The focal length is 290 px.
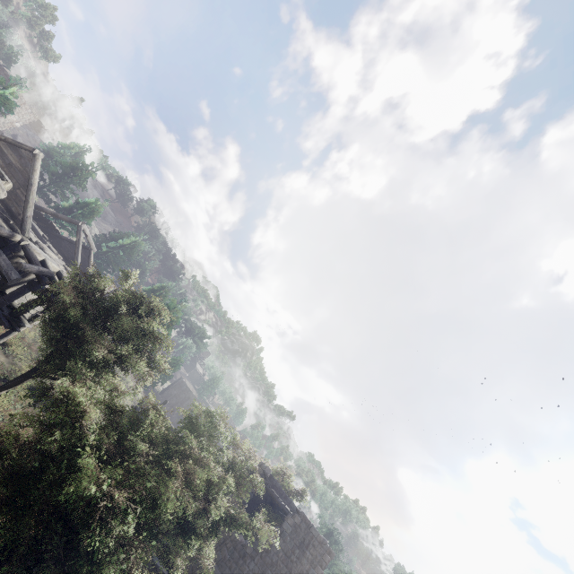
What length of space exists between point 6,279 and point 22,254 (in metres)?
3.64

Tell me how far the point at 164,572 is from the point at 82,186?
43948 mm

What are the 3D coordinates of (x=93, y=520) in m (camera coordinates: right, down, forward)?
(-4.45, 5.38, 6.61)

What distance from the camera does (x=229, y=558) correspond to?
18031 millimetres

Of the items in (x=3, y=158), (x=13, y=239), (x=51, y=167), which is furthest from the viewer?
(x=51, y=167)

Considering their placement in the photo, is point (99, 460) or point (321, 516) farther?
point (321, 516)

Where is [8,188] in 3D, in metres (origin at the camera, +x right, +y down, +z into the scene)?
(-9.54, -3.36, 9.83)

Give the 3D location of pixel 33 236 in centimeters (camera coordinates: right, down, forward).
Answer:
(-1686, -337, 1909)

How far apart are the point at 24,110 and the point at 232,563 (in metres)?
55.9

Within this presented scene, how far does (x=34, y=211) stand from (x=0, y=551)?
2508 centimetres

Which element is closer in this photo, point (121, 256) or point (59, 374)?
point (59, 374)

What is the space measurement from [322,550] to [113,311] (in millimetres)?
21302

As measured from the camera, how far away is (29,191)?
1614 centimetres

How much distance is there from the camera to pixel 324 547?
66.2 ft

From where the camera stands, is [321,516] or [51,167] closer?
[51,167]

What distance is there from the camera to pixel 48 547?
7270 mm

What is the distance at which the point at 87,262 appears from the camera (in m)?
28.8

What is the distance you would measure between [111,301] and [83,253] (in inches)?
672

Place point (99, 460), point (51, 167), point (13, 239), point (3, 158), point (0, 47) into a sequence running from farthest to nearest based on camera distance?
point (0, 47), point (51, 167), point (3, 158), point (13, 239), point (99, 460)

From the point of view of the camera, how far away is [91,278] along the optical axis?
16.4 meters

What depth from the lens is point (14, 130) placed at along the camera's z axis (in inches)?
2931

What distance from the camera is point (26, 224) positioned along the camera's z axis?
15.7 metres

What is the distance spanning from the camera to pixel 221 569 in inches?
698
